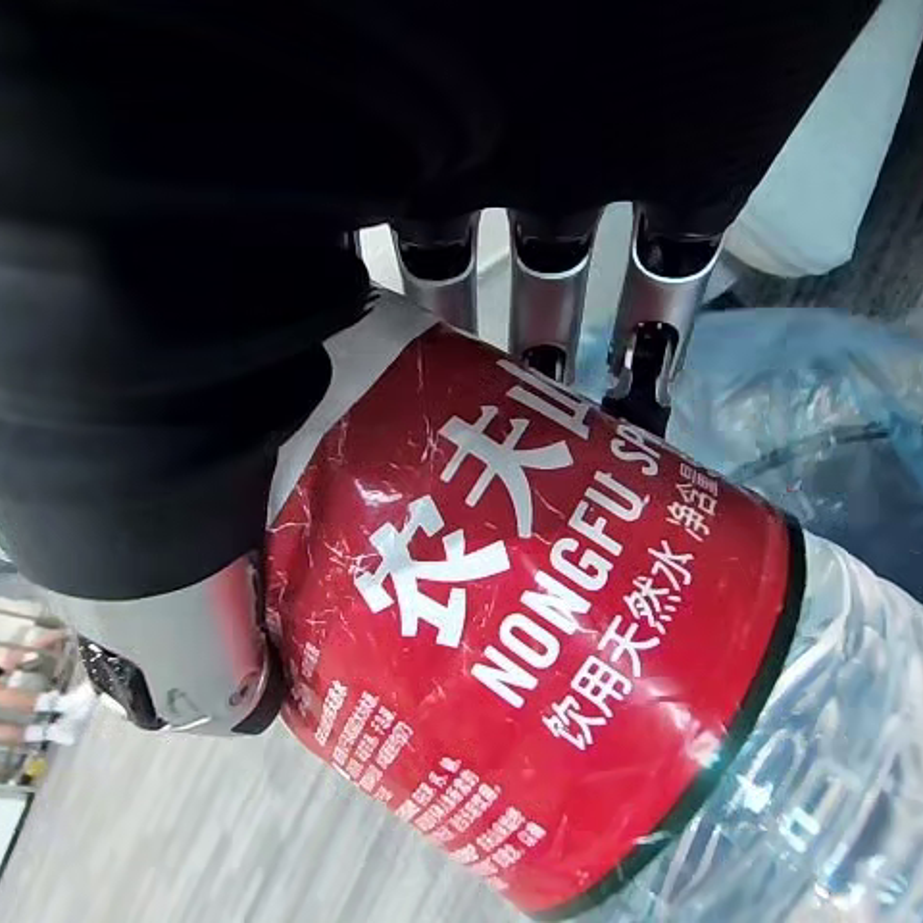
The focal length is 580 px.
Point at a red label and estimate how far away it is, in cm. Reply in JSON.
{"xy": [527, 604], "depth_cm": 7.4}
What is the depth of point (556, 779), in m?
0.075
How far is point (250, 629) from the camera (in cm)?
7.7
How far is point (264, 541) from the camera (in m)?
0.076
